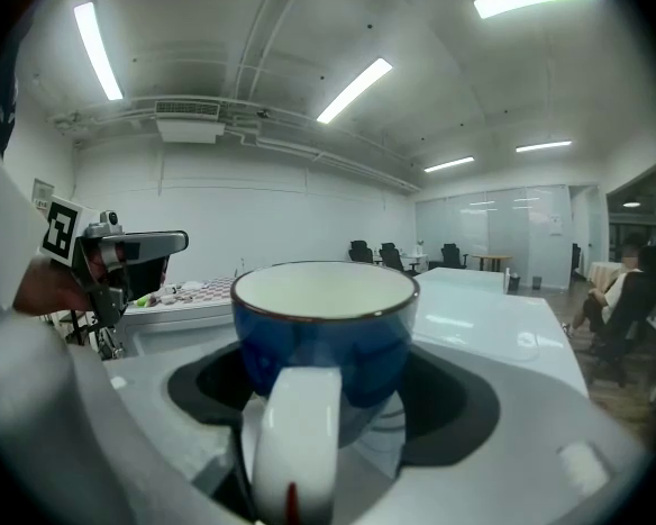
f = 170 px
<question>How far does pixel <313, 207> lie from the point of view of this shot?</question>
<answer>roughly 3529mm</answer>
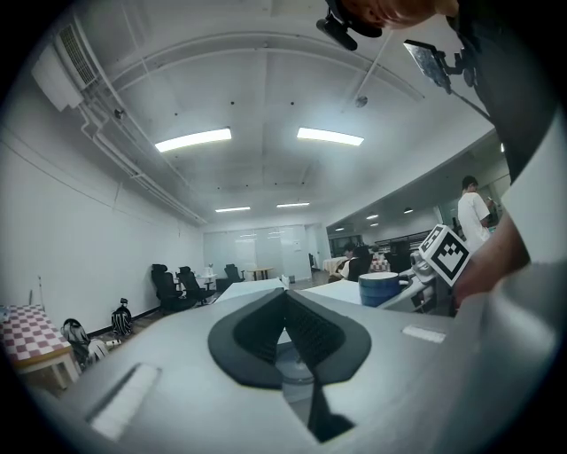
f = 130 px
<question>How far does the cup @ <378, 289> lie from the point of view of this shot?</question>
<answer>roughly 177mm</answer>
